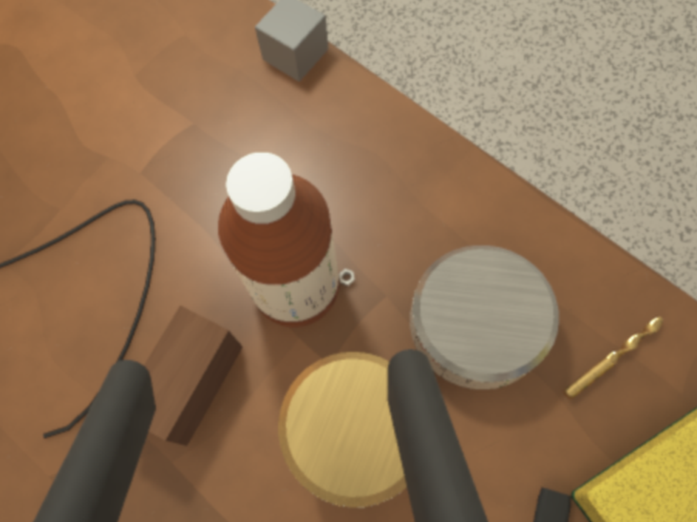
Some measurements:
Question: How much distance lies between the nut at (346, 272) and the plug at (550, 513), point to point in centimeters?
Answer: 18.8 cm

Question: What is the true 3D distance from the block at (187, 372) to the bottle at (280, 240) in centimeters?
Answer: 11.1 cm

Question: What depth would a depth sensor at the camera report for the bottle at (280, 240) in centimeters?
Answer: 29.4 cm

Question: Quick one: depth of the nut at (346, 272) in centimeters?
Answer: 41.1 cm

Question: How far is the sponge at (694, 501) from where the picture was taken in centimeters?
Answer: 33.0 cm

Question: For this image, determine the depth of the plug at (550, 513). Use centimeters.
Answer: 35.1 cm

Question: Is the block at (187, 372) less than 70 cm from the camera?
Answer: Yes

